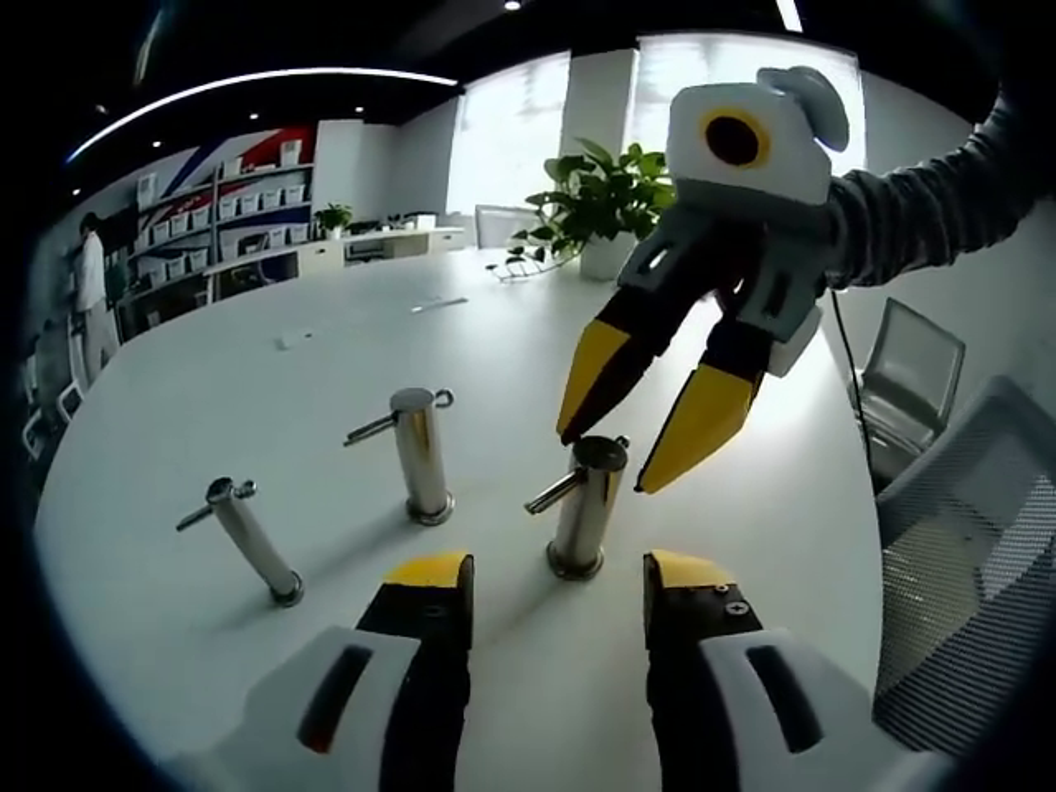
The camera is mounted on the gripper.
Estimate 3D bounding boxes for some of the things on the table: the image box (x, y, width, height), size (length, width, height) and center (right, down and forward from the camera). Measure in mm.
metal cylinder with pin: [525, 436, 104, 145], [33, 14, 67], [16, 49, 128] mm

